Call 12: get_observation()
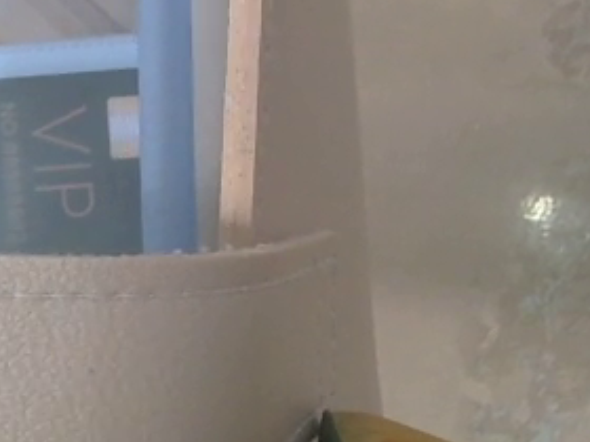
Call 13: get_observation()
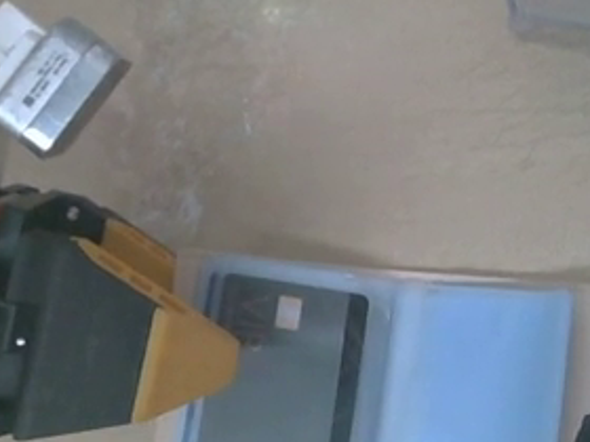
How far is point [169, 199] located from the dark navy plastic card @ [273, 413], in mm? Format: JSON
{"answer_mm": 109}
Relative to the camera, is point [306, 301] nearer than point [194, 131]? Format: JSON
{"answer": true}
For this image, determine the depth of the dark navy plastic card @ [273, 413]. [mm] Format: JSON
{"answer_mm": 301}
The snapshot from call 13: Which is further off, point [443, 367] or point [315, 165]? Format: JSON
{"answer": "point [315, 165]"}
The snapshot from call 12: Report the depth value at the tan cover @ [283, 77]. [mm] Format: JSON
{"answer_mm": 104}
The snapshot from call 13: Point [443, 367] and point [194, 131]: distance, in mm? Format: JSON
{"answer_mm": 152}
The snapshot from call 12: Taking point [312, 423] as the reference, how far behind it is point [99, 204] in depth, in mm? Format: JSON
{"answer_mm": 48}
